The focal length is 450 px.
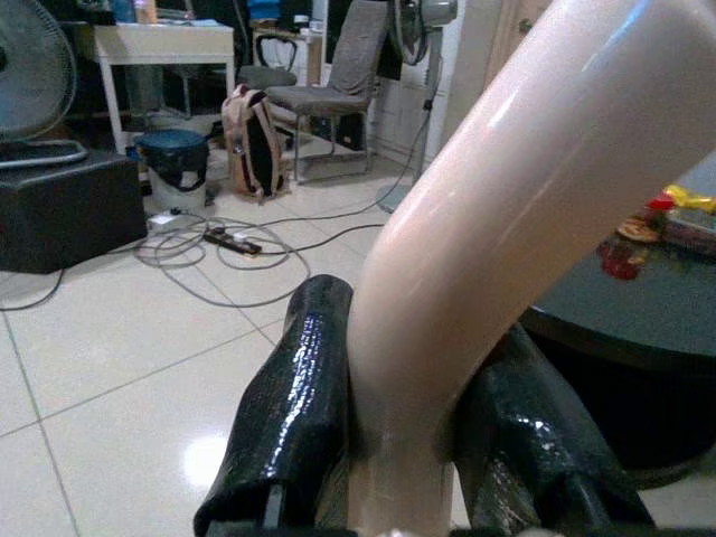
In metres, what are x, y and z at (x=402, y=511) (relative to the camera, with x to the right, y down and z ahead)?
(0.008, 0.044, 0.080)

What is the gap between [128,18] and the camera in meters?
1.530

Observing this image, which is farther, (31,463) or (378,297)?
(31,463)

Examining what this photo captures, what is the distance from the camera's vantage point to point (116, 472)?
845mm

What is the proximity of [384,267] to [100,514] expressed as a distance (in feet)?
3.127

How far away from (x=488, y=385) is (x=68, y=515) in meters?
0.972

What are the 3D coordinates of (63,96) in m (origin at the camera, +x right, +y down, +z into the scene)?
(-0.848, -0.481, 1.306)

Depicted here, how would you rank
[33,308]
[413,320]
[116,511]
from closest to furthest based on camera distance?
[413,320] < [116,511] < [33,308]

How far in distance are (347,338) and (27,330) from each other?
1.349 metres

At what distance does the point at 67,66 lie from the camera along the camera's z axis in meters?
1.291

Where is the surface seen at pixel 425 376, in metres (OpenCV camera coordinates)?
(0.010, 0.016, 0.064)

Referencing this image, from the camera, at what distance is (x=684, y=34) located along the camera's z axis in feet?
0.239

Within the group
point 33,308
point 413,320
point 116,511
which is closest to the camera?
point 413,320

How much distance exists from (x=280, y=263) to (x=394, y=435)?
1.436 m

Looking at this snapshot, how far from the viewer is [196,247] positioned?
1.526 m

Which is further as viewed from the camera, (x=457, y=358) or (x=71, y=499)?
(x=71, y=499)

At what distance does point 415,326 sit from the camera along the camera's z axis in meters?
0.060

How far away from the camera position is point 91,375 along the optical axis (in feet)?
3.363

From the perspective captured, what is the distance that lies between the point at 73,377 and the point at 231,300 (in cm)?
42.1

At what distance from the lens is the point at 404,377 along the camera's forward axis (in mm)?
64

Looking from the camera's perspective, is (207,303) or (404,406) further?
(207,303)

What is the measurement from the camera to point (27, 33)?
1210mm

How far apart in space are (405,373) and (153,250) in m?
1.585
